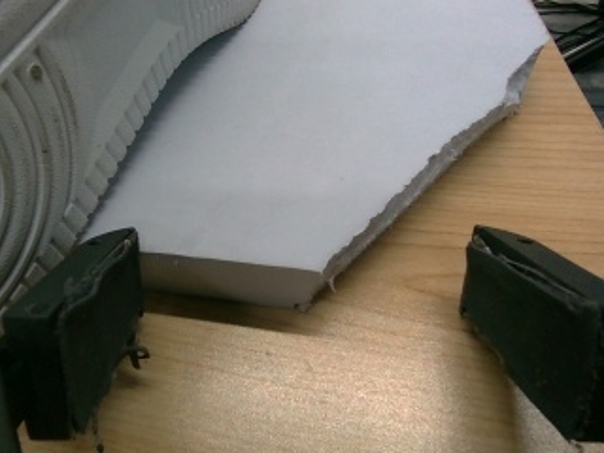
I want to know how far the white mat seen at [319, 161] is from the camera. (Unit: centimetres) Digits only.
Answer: 11.4
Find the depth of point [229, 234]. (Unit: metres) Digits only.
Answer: 0.098
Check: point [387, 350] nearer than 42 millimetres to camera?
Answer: no
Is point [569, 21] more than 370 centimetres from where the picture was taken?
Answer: no
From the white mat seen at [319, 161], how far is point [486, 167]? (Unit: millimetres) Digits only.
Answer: 61
